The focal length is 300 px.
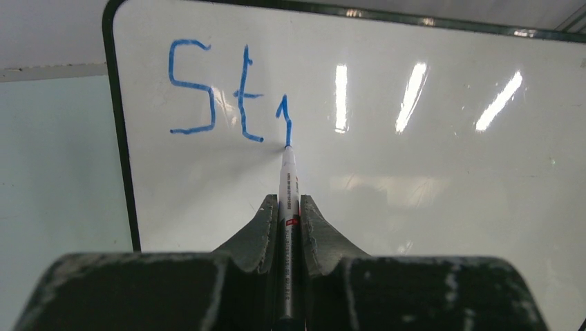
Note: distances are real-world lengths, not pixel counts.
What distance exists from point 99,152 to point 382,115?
1.088 feet

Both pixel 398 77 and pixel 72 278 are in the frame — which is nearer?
pixel 72 278

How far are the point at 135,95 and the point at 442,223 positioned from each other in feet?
0.78

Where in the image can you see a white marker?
(288,176)

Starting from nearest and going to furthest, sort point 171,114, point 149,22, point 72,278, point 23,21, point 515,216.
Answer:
1. point 72,278
2. point 149,22
3. point 171,114
4. point 515,216
5. point 23,21

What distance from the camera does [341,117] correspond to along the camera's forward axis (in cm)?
19.7

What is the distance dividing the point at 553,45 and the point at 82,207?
1.450 ft

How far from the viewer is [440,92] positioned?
19.4cm

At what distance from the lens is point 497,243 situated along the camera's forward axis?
24.5cm

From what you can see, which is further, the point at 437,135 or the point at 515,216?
the point at 515,216

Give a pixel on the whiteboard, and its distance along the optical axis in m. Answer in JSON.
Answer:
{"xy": [428, 207], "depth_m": 0.228}

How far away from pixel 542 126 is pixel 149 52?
10.49 inches

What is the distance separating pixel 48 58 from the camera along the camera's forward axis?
0.39m

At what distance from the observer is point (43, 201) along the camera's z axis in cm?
32.2

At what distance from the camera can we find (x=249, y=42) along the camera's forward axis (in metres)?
0.18

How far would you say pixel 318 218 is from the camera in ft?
0.36

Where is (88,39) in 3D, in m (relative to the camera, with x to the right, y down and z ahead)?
(-0.263, -0.161, 0.375)

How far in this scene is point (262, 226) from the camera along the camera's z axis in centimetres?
10.1

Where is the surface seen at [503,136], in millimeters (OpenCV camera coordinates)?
(148, -21, 209)
